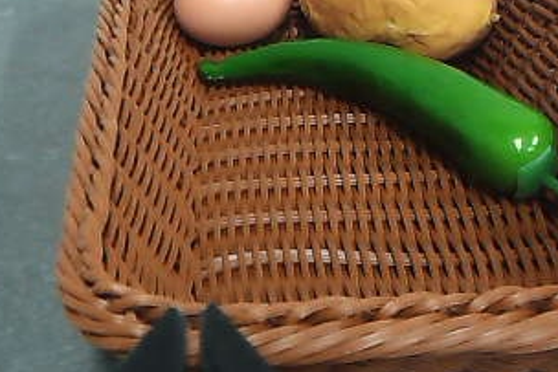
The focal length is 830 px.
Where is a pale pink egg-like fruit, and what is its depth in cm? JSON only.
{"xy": [235, 0], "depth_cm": 39.7}
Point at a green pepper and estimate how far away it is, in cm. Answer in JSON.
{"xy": [500, 140], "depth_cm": 29.2}
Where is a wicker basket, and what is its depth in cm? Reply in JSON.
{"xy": [382, 277], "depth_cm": 27.9}
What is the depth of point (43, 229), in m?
0.32
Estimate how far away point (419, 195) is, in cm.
31.1
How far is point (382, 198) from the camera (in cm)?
31.2
